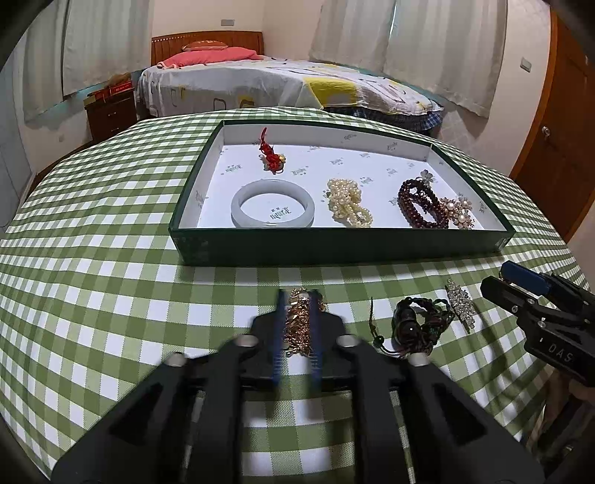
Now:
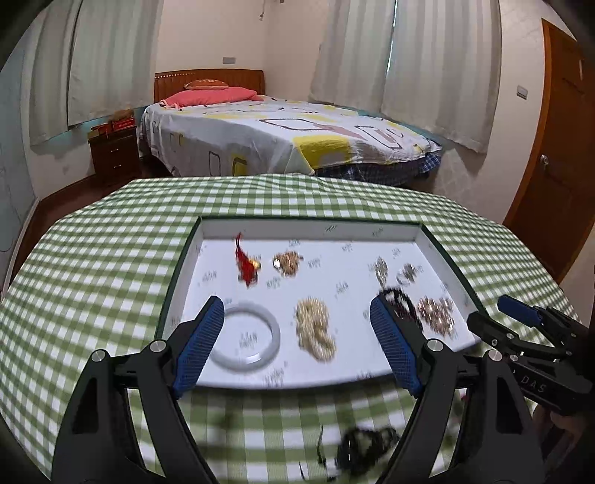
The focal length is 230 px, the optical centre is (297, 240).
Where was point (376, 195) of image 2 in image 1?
[386, 127]
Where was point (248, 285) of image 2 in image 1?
[274, 173]
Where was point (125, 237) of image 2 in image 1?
[138, 153]
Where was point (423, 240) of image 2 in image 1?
[434, 159]
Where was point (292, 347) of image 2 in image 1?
[326, 219]
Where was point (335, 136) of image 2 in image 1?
[342, 80]
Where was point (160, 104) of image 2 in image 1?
[157, 66]
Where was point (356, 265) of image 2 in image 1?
[376, 167]
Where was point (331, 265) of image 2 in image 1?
[352, 164]
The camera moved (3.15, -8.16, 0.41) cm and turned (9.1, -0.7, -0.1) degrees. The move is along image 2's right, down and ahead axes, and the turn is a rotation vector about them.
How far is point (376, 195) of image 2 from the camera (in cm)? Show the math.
Match in image 1: (386, 127)
Lens distortion: too large to triangulate
Depth: about 52.4 cm
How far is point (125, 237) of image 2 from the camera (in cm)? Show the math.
Match in image 1: (138, 153)
Lens distortion: too large to triangulate
Depth: about 27.7 cm
